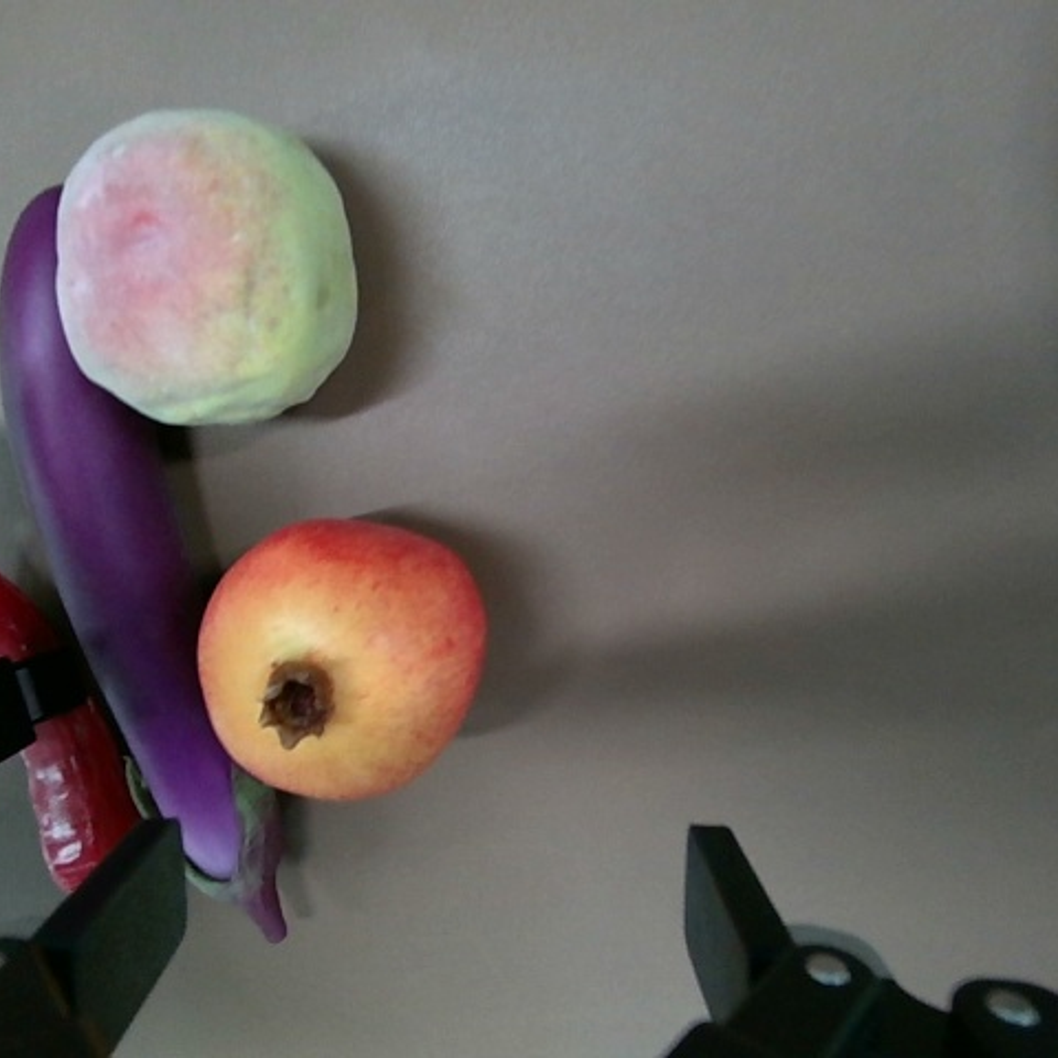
<question>What are the camera-frame x, y, z coordinates of the red chili pepper, in m? The axes are x right, y down, z forward.</question>
<answer>-0.138, 0.086, 0.279</answer>
